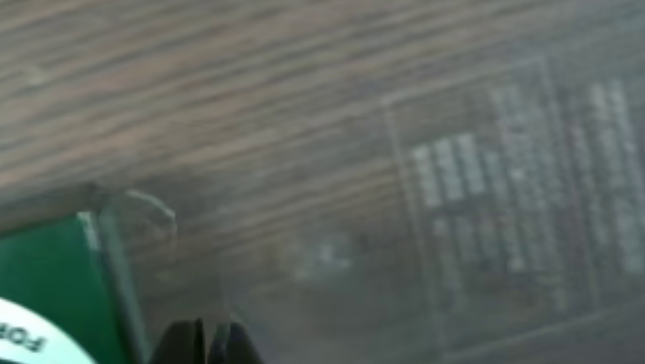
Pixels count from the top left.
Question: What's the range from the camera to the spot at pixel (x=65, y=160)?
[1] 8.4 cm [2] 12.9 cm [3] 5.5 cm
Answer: [2]

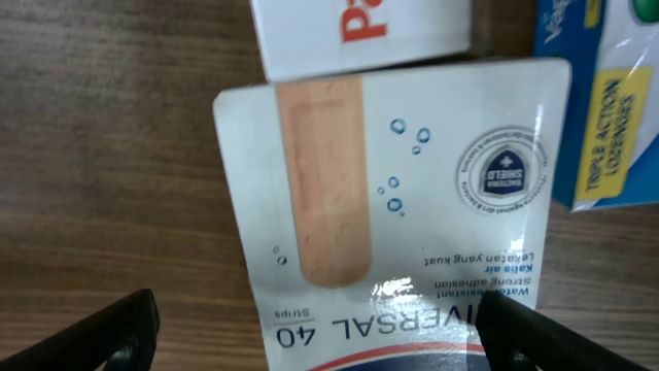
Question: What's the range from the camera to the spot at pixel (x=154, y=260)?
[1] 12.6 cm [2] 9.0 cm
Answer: [1]

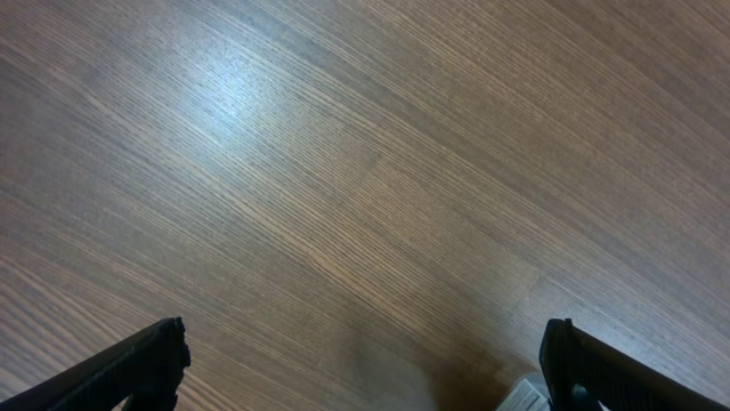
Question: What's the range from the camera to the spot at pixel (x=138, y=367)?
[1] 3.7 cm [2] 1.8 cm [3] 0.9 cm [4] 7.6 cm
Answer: [4]

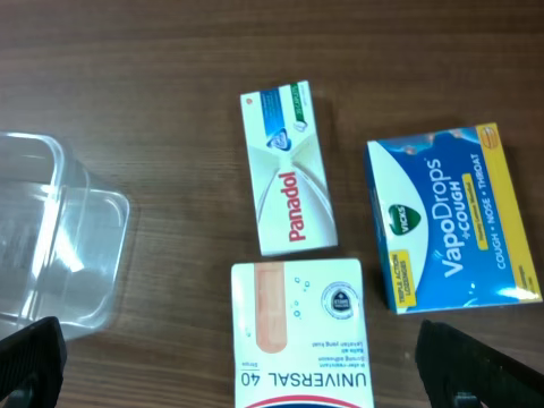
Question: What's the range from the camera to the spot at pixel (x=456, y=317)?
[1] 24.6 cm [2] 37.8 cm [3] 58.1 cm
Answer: [1]

